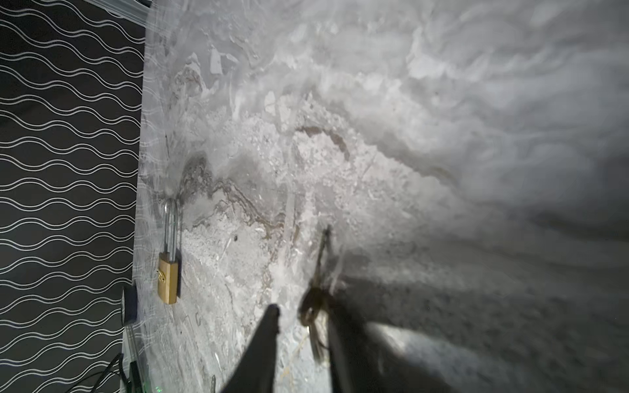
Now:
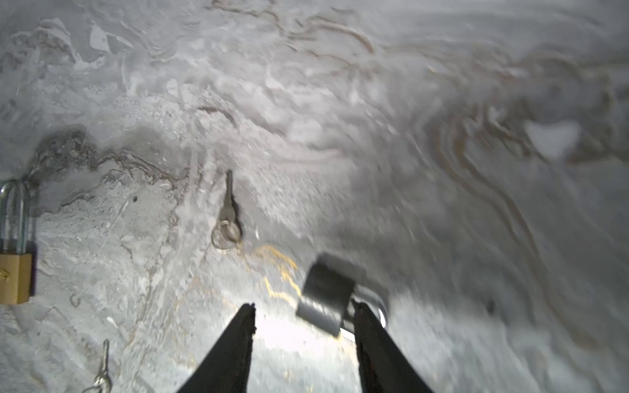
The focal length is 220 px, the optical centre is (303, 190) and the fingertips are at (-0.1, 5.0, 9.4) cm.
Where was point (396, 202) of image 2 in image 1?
out of view
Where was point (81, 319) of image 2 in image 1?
[200, 340]
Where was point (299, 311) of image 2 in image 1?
out of view
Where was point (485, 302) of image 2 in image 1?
out of view
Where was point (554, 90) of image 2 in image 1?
out of view
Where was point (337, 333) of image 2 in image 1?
out of view
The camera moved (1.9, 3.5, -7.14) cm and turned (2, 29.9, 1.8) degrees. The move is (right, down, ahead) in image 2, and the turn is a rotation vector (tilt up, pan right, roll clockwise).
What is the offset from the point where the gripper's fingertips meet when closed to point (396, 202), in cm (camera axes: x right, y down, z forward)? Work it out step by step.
Same point in image 1: out of view, so can't triangulate
Estimated depth ≈ 13.0 cm
Right of the camera = (x − centre x) × depth ÷ focal length = (396 − 303) × 13.0 ÷ 220 = 5.5 cm
Down from the camera = (y − centre y) × depth ÷ focal length = (202 − 190) × 13.0 ÷ 220 = 0.7 cm
Offset = (right, down, depth) − fingertips = (5.5, 0.7, 13.0) − (-0.1, 5.0, 9.4) = (5.6, -4.3, 3.6) cm
Would the fingertips close on that exact spot? no
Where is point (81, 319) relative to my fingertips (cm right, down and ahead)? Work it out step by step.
Same point in image 1: (200, 340)
Lens distortion: small
Without the rotation = (200, 340) rotated by (-2, -29.9, -1.8) degrees = (-10, 452)
Disparity in y = 452 − 319 = 133 px
Pixels from centre = 452 − 190 = 262 px
Depth = (focal length × move down − pixels from centre × move ahead) ÷ disparity = (220 × 3.5 − 262 × (-7.14)) ÷ 133 = (770 − (-1870.68)) ÷ 133 = 2640.68 ÷ 133 = 19.9 cm
Right of the camera ≈ -20.1 cm
Down from the camera ≈ 11.1 cm
Offset = (right, down, depth) − fingertips = (-20.1, 11.1, 19.9) − (-0.1, 5.0, 9.4) = (-20.0, 6.1, 10.5) cm
Would the fingertips close on that exact spot? no
